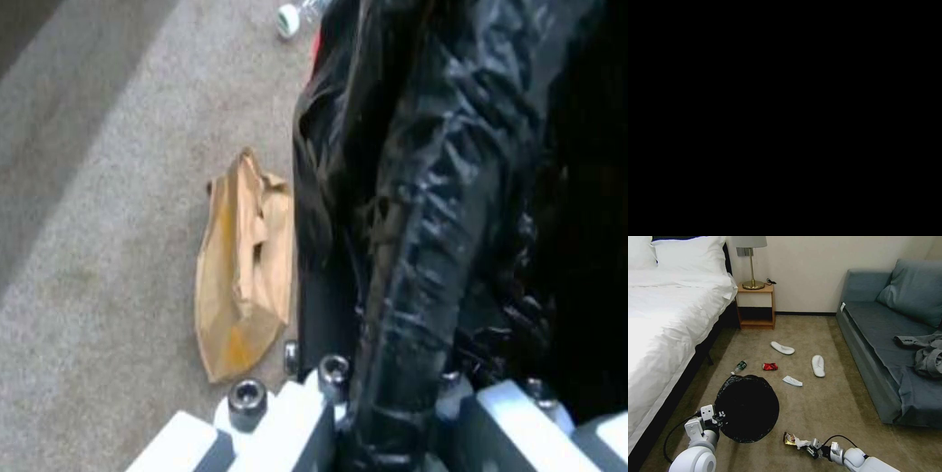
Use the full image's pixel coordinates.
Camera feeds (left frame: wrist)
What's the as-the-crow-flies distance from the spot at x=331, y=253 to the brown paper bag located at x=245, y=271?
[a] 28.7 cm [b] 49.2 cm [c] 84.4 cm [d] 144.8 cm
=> [a] 28.7 cm
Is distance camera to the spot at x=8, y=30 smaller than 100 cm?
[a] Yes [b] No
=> [a] Yes
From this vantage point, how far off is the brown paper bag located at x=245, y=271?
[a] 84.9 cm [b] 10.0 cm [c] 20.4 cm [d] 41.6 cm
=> [d] 41.6 cm
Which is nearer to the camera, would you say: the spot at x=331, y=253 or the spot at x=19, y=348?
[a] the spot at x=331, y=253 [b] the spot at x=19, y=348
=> [a] the spot at x=331, y=253
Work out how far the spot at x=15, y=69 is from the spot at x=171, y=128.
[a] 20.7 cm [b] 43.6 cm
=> [a] 20.7 cm
